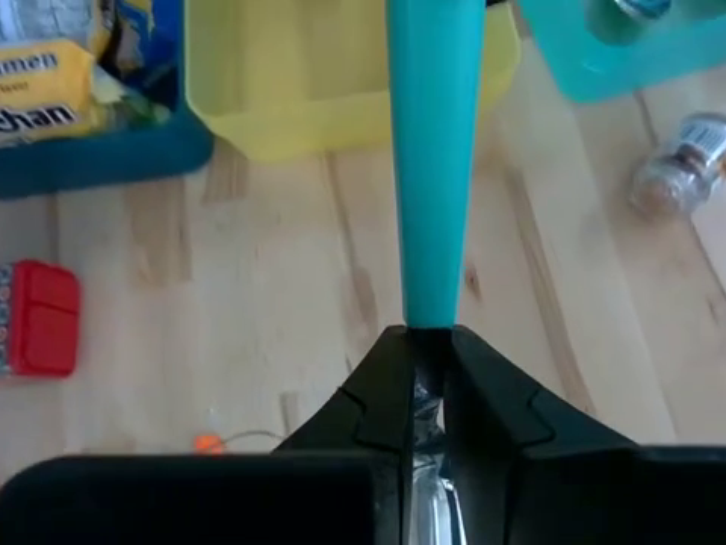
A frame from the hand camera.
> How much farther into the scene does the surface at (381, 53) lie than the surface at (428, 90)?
Looks like 270 mm.
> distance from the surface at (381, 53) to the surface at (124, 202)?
Around 203 mm, point to point.
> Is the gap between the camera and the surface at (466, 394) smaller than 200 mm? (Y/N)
Y
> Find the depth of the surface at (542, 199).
308 mm from the camera.
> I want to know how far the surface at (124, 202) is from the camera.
Estimated at 336 mm.
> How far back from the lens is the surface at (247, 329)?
It's 306 mm away.
